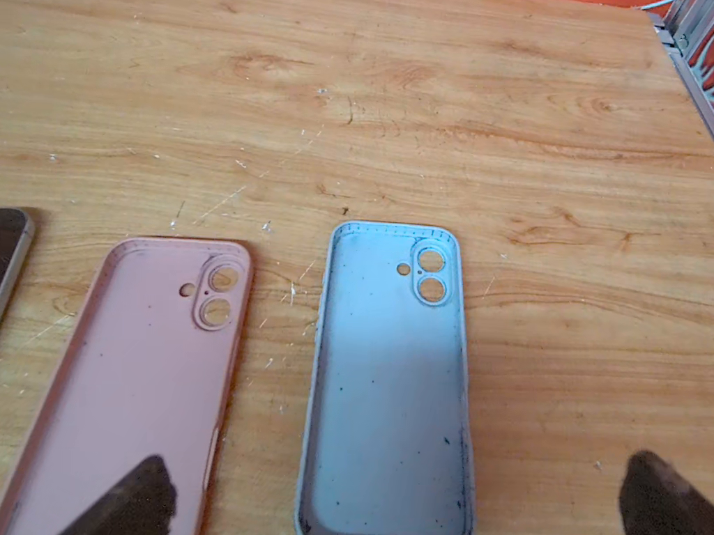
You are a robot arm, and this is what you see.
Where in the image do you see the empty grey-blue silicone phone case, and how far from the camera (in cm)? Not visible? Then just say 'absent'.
(387,391), 23cm
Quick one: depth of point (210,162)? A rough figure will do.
30cm.
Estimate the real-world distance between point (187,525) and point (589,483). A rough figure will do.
17cm.
